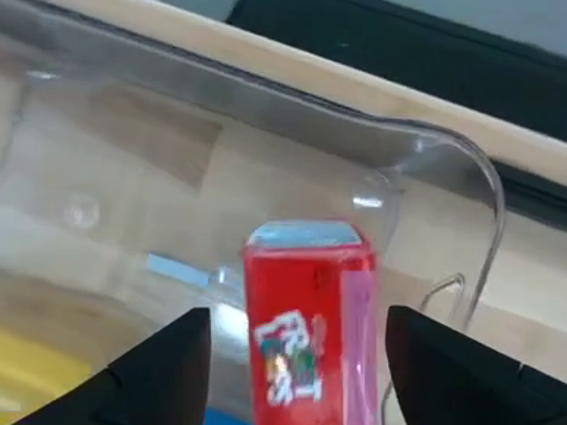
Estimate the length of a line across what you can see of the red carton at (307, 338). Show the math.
Real span ≈ 3.9 cm
Edges: (249, 341), (375, 335)
Apparent span = √((375 − 249)² + (341 − 335)²) = 126 px
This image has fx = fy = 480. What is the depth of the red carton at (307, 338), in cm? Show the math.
Distance = focal length × real span / apparent span = 480 × 3.9 / 126 = 14.9 cm
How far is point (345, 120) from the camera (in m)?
0.256
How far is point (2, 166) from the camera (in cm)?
27.8
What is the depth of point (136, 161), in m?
0.272
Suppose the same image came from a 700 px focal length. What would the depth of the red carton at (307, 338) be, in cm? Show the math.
Distance = focal length × real span / apparent span = 700 × 3.9 / 126 = 21.7 cm
